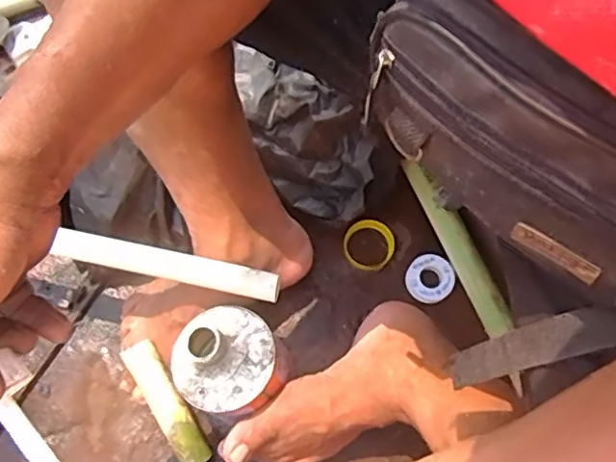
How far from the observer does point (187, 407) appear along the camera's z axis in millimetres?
613

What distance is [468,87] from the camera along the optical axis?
280 millimetres

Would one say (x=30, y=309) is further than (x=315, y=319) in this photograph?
No

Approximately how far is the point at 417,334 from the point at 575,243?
0.319 meters

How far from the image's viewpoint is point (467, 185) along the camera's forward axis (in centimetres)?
32.8

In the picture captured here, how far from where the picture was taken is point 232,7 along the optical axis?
1.101 feet

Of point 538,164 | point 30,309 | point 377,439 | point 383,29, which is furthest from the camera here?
point 377,439

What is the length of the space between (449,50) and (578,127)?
0.067 metres

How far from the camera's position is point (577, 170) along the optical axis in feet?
0.877

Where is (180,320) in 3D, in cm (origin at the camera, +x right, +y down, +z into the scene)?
(-12.8, 8.9, 61.4)

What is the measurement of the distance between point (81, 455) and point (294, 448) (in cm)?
22.9

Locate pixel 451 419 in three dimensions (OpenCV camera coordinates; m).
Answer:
(0.115, 0.150, 0.488)

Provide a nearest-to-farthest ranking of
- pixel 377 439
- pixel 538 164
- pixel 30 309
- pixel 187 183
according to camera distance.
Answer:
pixel 538 164 < pixel 30 309 < pixel 187 183 < pixel 377 439

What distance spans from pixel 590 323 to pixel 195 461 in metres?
0.423

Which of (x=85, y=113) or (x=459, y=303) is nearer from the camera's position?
(x=85, y=113)

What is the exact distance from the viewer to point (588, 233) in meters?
0.288

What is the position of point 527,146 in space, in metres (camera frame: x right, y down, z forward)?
(0.100, -0.038, 0.277)

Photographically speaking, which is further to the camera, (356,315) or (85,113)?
(356,315)

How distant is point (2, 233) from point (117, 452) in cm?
40.6

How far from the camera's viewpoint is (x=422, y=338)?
596 millimetres

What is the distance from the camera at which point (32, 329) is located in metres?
0.367

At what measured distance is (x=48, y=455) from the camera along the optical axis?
1.132 feet

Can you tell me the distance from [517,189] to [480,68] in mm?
63
